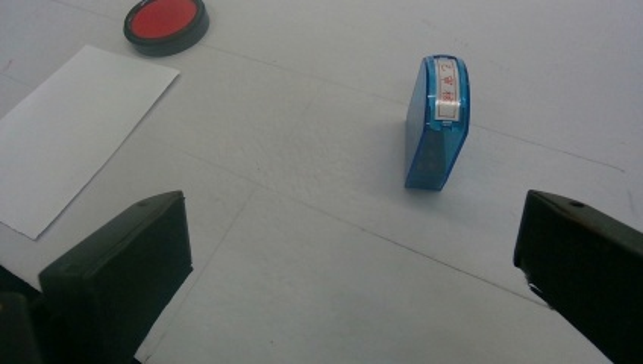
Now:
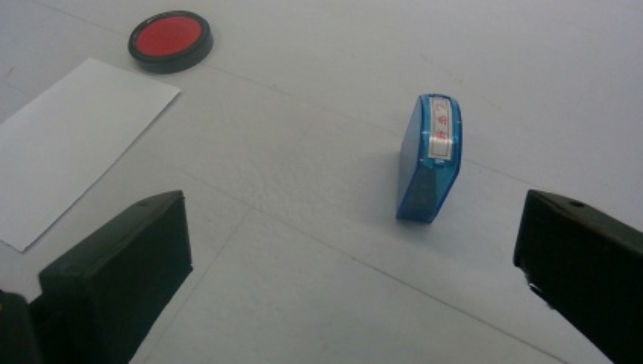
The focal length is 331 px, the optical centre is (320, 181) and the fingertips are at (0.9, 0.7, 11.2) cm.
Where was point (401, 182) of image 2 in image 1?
[408, 151]
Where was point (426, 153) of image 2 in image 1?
[433, 117]
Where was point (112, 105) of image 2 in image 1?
[112, 91]
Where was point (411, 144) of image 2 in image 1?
[417, 111]
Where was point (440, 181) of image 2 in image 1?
[448, 143]
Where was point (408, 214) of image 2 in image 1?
[417, 182]
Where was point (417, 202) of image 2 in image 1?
[426, 169]
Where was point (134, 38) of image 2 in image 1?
[129, 22]
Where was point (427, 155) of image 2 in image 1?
[433, 118]
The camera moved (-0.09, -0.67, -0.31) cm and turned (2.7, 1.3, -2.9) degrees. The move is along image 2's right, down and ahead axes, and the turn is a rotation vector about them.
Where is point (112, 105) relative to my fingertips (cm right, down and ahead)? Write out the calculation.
Match in image 1: (112, 91)
Lens distortion: small
With the camera's turn undone = (112, 91) rotated by (-2.7, -1.3, 2.9) degrees = (109, 96)
Shift in y = 96 - 105 = -9 px, too small to triangulate
Depth by eye ≈ 25.4 cm
Right of the camera ≈ -16.1 cm
Down from the camera ≈ -5.9 cm
Offset = (right, down, depth) - fingertips = (-16.1, -5.9, 25.4) - (0.9, 0.7, 11.2) = (-17.0, -6.6, 14.2) cm
If I closed now, would that point be between the fingertips? no
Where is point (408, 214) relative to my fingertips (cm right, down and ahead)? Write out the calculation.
Match in image 1: (417, 182)
Lens distortion: small
With the camera's turn undone = (417, 182) rotated by (-2.7, -1.3, 2.9) degrees = (408, 202)
Shift in y = 202 - 214 = -12 px
Pixels from centre = 202 - 181 = 21 px
Depth = (focal length × move down - pixels from centre × move ahead) / shift = (331 × (-0.67) - 21 × (-0.31)) / (-12) = (-221.77 - (-6.51)) / (-12) = -215.26 / (-12) = 17.9 cm
Right of the camera = (x - centre x) × depth / focal length = (408 - 320) × 17.9 / 331 = 4.8 cm
Down from the camera = (y - centre y) × depth / focal length = (214 - 181) × 17.9 / 331 = 1.8 cm
Offset = (right, down, depth) - fingertips = (4.8, 1.8, 17.9) - (0.9, 0.7, 11.2) = (3.9, 1.1, 6.7) cm
If I closed now, would that point be between the fingertips? no
